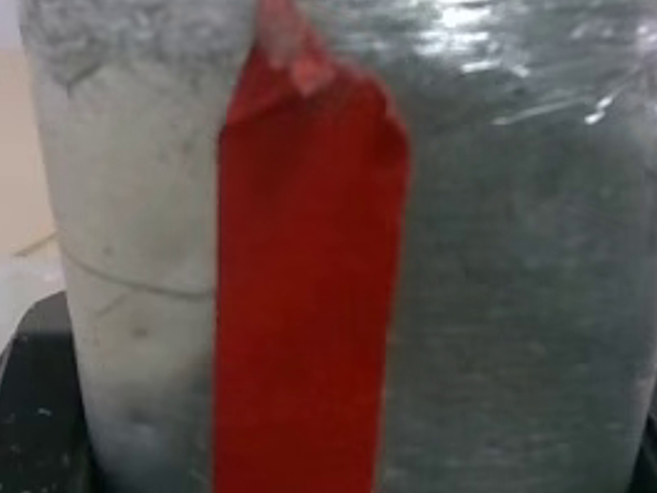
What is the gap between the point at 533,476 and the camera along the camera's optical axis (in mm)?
62

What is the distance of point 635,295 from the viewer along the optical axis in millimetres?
62

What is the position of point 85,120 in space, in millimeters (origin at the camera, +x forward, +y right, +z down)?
(59, -15, -8)

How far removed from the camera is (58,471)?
0.209 ft

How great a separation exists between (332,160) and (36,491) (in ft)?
0.095

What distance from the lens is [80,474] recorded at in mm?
65

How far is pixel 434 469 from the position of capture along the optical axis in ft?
0.197

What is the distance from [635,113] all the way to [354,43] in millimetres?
17

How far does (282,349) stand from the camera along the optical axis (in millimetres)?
57

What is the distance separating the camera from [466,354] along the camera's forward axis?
0.058 m

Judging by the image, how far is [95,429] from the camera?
2.63 inches

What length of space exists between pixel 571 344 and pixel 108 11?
3.4 centimetres

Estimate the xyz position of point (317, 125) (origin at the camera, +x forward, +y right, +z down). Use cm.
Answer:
(5.5, -0.1, -0.7)

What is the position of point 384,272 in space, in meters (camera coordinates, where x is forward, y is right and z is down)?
(0.056, 0.003, 0.001)

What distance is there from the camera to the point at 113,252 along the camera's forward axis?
0.060m

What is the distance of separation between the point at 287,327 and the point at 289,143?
0.42 inches
